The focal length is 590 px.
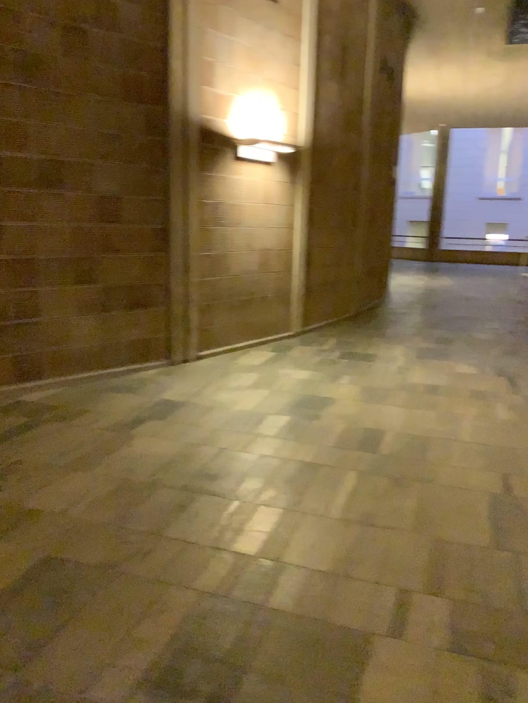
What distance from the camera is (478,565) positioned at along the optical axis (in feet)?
8.24

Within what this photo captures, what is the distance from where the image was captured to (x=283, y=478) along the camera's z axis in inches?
131

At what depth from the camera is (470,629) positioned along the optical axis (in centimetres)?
212

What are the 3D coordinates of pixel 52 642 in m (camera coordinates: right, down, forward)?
(-0.72, 1.02, 1.99)

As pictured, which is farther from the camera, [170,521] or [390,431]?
[390,431]

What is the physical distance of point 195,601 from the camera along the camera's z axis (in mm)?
2227

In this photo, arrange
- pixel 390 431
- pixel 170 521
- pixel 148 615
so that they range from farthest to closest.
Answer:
pixel 390 431 > pixel 170 521 > pixel 148 615

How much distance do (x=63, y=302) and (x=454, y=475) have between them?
11.0 feet

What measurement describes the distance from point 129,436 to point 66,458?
479 millimetres

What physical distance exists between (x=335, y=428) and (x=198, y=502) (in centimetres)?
143

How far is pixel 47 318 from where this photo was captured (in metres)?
4.84

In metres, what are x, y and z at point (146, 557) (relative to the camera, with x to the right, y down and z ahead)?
(-0.50, 0.92, 2.51)

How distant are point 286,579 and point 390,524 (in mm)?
696

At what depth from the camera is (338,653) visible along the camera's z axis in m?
1.98

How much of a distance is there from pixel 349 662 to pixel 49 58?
180 inches

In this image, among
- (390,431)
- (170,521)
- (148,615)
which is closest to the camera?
(148,615)

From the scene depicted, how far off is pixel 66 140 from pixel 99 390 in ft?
6.71

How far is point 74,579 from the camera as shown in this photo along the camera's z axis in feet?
7.70

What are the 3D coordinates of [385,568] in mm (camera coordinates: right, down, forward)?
(515, 950, 2475)

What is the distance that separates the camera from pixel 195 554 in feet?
8.34

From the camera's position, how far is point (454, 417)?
4457mm

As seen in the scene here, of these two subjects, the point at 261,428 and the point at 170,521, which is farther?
the point at 261,428
